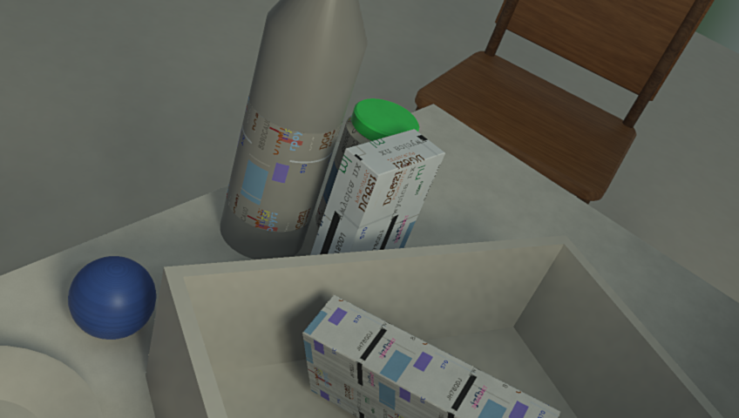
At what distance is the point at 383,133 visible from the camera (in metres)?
0.67

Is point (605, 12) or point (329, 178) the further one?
point (605, 12)

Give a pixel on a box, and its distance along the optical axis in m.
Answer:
(378, 194), 0.601 m

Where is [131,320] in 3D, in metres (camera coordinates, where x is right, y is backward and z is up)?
(-0.184, -0.544, -0.087)

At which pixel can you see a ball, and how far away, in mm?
(111, 298), 533 mm

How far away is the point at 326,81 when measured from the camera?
1.910 feet

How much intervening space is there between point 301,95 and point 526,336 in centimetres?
33.5

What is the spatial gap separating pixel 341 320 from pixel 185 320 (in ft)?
0.38

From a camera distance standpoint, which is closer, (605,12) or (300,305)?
(300,305)

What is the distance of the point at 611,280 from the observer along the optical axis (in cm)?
85.3

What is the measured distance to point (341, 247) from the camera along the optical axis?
0.64m

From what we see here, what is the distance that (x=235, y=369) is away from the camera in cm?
58.2

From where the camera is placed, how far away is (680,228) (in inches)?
91.98

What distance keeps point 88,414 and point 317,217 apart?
1.073ft

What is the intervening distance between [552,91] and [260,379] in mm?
1320

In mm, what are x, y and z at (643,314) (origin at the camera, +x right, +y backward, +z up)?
(319, -818, -123)

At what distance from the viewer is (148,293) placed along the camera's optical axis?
21.83 inches

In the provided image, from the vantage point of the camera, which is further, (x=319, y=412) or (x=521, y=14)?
(x=521, y=14)

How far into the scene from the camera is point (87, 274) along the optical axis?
541 millimetres
